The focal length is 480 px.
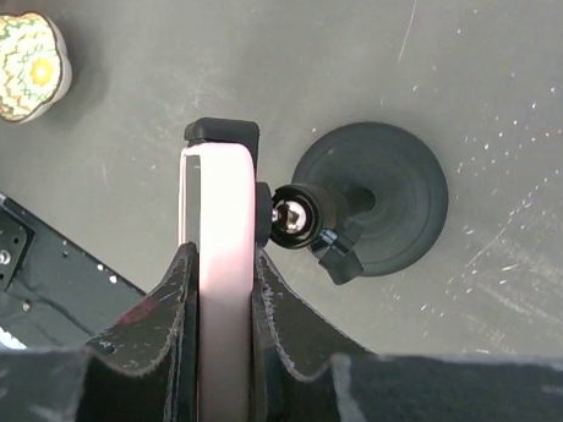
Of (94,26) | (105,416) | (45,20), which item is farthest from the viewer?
(94,26)

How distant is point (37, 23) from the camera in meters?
0.399

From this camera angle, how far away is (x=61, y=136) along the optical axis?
43.0 cm

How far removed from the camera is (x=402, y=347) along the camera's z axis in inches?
14.31

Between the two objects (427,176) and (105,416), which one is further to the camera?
(427,176)

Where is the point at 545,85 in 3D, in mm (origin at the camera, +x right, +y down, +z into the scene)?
(176, -85, 329)

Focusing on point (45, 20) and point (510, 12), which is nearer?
point (510, 12)

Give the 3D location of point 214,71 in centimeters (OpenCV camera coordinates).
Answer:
(-5.5, -11.5, 38.8)

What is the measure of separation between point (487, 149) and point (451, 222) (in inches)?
2.19

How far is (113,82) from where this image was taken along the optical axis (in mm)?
413

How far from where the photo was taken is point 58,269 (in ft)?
1.433

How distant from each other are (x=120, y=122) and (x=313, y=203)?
225 millimetres

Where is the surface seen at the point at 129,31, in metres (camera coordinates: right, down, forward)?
(-0.134, -0.159, 0.406)

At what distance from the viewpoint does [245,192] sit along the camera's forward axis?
4.22 inches

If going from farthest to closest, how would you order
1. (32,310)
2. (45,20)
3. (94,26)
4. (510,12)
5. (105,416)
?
(32,310), (94,26), (45,20), (510,12), (105,416)

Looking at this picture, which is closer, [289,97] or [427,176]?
[427,176]

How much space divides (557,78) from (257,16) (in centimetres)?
21.8

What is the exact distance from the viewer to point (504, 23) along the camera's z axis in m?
0.332

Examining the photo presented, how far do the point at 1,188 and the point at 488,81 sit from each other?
0.440 m

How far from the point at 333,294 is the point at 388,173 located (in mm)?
101

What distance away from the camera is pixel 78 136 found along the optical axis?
0.425 m

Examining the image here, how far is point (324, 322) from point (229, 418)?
0.027 meters

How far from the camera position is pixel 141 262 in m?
0.416
